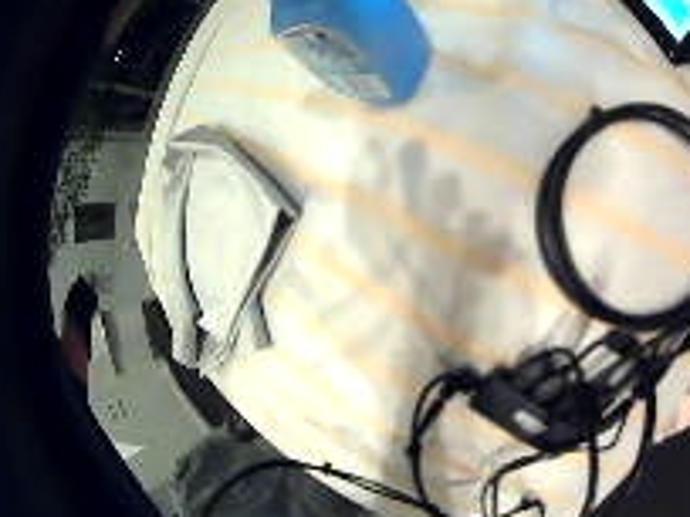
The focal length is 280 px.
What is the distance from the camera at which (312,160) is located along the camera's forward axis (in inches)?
9.96

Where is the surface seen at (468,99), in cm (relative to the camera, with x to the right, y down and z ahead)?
(7.9, -11.6, 16.3)

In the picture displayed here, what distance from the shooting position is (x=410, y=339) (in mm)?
207

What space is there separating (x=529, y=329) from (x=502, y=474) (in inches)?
4.76

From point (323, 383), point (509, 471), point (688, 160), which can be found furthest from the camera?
point (323, 383)

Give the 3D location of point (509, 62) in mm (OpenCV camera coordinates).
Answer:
(102, -146, 141)

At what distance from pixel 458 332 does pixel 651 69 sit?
0.836 ft

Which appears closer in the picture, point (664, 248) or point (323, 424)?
point (664, 248)

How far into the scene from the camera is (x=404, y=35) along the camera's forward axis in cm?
13.8

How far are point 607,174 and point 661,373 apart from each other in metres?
0.147

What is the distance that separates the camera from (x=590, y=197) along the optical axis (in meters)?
0.119

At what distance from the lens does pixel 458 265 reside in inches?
7.02

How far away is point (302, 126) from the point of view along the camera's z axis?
0.262 meters

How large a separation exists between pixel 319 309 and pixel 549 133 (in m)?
0.237

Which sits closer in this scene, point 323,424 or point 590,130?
point 590,130

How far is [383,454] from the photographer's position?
0.239m

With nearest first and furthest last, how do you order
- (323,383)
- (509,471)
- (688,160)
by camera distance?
(688,160) < (509,471) < (323,383)

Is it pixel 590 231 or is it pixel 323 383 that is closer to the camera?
pixel 590 231

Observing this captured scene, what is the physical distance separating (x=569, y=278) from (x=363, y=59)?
18.6 cm

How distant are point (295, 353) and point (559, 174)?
289mm

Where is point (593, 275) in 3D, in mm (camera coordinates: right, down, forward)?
(150, 14, 122)

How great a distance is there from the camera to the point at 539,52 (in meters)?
0.126

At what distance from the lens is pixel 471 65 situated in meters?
0.159
